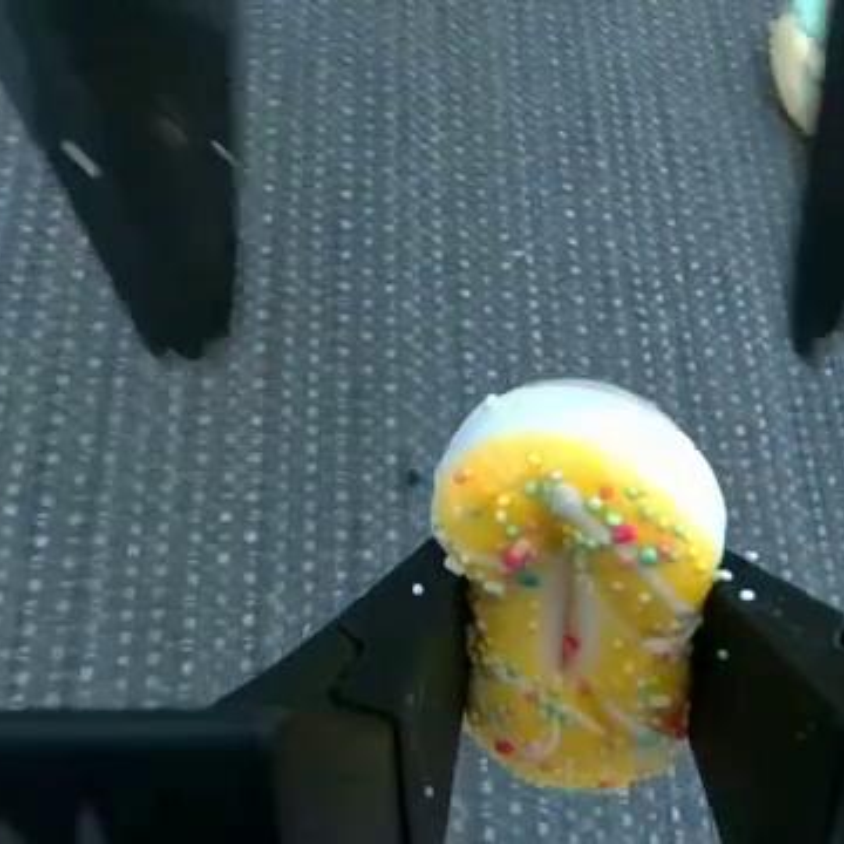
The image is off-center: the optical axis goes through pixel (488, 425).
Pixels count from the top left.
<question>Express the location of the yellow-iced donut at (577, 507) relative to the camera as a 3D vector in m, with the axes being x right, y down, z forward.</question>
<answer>(0.009, 0.008, 0.079)</answer>
